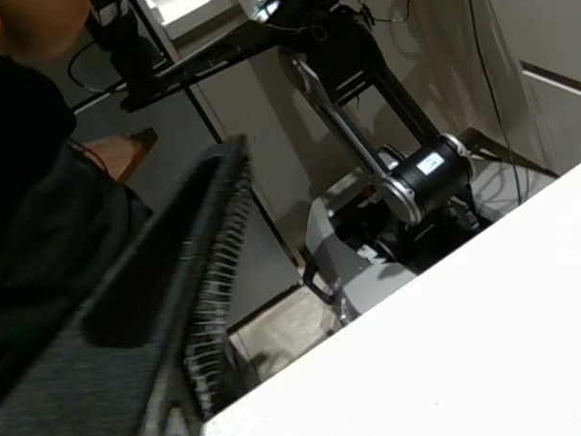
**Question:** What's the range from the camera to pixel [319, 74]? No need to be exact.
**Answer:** 1.2 m

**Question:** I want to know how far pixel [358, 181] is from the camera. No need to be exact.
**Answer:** 1.6 m

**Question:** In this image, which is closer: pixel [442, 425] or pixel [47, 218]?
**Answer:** pixel [442, 425]

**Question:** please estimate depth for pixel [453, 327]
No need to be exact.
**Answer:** 0.4 m

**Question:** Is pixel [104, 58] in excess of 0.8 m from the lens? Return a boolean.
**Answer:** true

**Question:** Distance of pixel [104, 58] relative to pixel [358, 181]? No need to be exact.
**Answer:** 0.7 m

